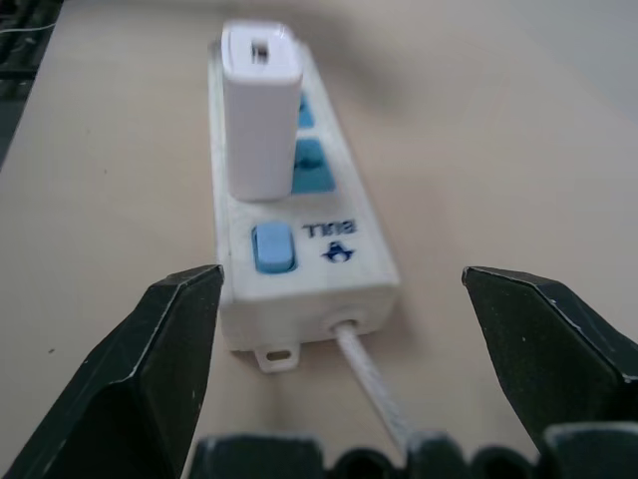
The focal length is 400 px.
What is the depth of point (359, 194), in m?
0.153
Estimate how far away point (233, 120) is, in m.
0.120
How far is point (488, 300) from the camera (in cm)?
9.3
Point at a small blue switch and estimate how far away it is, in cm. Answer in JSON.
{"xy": [273, 247], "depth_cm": 12.8}
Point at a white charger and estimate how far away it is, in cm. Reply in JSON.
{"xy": [259, 110], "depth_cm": 11.9}
